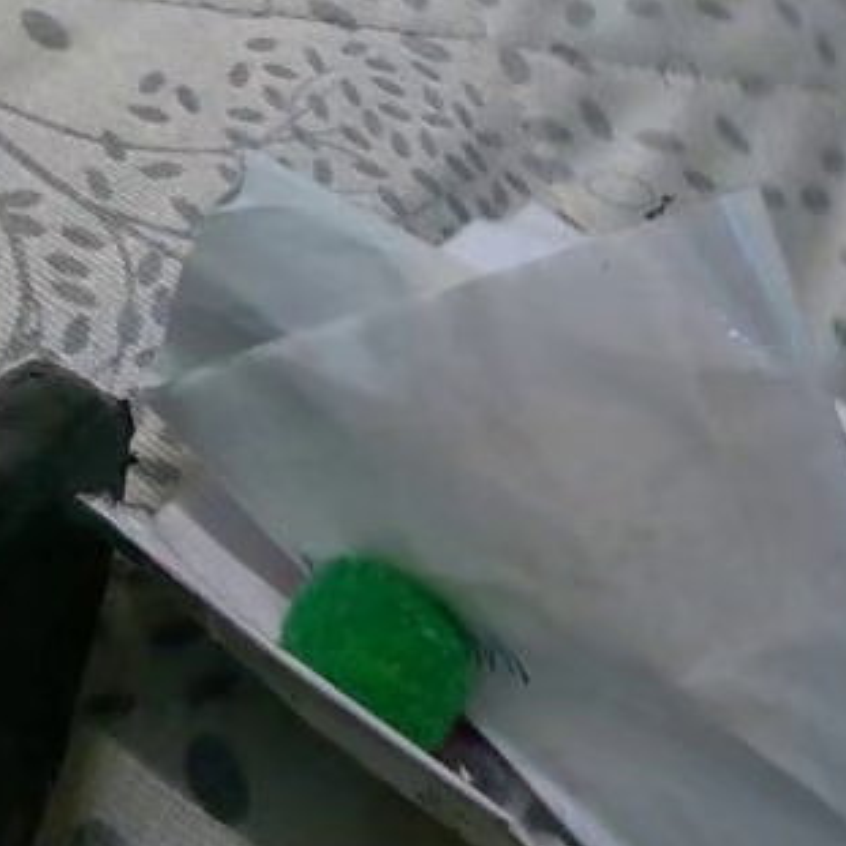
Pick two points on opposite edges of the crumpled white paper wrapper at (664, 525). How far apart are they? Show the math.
True size ≈ 3.9 cm
Edges: (485, 735), (809, 357)
Size in the image = √((809 - 485)² + (735 - 357)²) = 498 px
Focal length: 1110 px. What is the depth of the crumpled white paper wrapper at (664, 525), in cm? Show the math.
Distance = focal length × true size / size in the image = 1110 × 3.9 / 498 = 8.7 cm
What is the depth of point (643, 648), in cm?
8.0
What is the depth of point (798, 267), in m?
0.153
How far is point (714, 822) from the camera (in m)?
0.080
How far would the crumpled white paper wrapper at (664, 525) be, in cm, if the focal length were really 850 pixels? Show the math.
Distance = focal length × true size / size in the image = 850 × 3.9 / 498 = 6.7 cm
